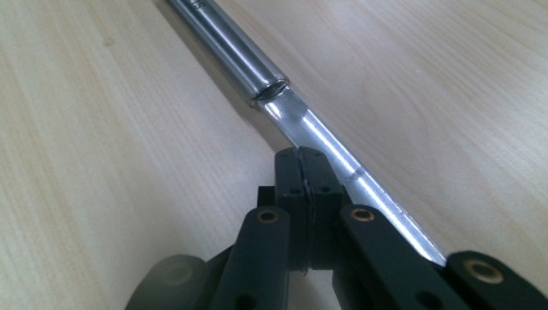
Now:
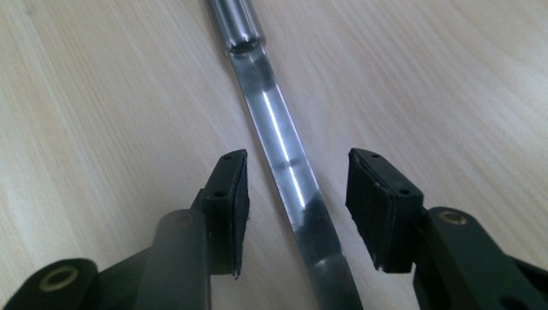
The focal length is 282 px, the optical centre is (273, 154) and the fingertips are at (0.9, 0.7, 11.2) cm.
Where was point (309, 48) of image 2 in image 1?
[388, 70]
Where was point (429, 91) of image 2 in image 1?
[512, 103]
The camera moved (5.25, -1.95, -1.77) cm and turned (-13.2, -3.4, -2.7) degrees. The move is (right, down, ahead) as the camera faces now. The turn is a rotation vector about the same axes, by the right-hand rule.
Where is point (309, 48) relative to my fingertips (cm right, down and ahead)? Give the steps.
In image 1: (388, 70)
Lens distortion: small
Corrected for the turn = (388, 70) rotated by (13.2, 3.4, 2.7) degrees = (427, -4)
Disparity in x = 427 - 309 = 118 px
Pixels from centre = 427 - 273 = 154 px
Depth = (focal length · move right - pixels from centre · move ahead) / disparity = (282 · 5.25 - 154 · (-1.77)) / 118 = (1480.5 - (-272.58)) / 118 = 1753.08 / 118 = 14.9 cm
Right of the camera = (x - centre x) · depth / focal length = (309 - 273) · 14.9 / 282 = 1.9 cm
Down from the camera = (y - centre y) · depth / focal length = (48 - 154) · 14.9 / 282 = -5.6 cm
From the fingertips = (right, down, depth) - fingertips = (1.9, -5.6, 14.9) - (0.9, 0.7, 11.2) = (1.0, -6.3, 3.7) cm
Is that point where the fingertips would close? no
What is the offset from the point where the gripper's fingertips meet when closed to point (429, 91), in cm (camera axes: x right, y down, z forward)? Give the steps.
In image 1: (512, 103)
Lens distortion: small
Corrected for the turn = (512, 103) rotated by (13.2, 3.4, 2.7) degrees = (565, 40)
Disparity in x = 565 - 429 = 136 px
Pixels from centre = 565 - 273 = 292 px
Depth = (focal length · move right - pixels from centre · move ahead) / disparity = (282 · 5.25 - 292 · (-1.77)) / 136 = (1480.5 - (-516.84)) / 136 = 1997.34 / 136 = 14.7 cm
Right of the camera = (x - centre x) · depth / focal length = (429 - 273) · 14.7 / 282 = 8.1 cm
Down from the camera = (y - centre y) · depth / focal length = (91 - 154) · 14.7 / 282 = -3.3 cm
From the fingertips = (right, down, depth) - fingertips = (8.1, -3.3, 14.7) - (0.9, 0.7, 11.2) = (7.2, -4.0, 3.5) cm
Is that point where the fingertips would close? no
